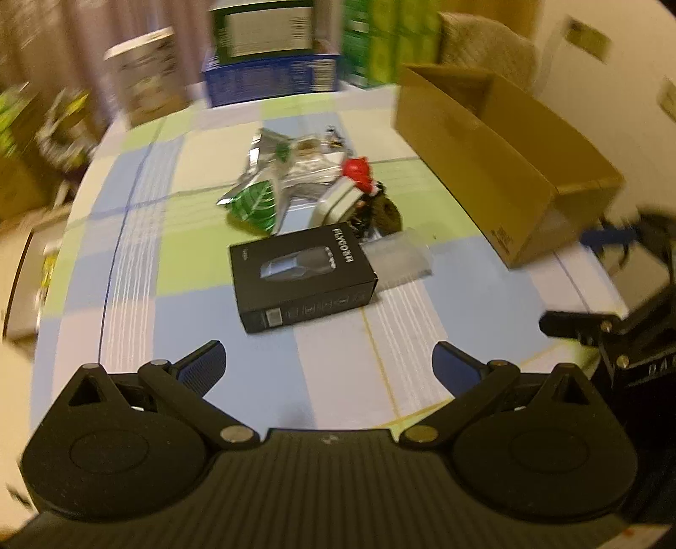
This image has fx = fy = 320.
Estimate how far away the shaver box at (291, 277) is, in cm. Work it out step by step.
Real span: about 12.4 cm
Edge pixels: (235, 291), (368, 260)
Apparent span = sqrt((368 - 235)^2 + (291 - 260)^2) = 137 px
Distance from the camera = focal length * real span / apparent span = 320 * 12.4 / 137 = 29.0 cm
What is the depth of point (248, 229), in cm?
37.6
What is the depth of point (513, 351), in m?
0.29
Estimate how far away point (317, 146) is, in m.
0.41
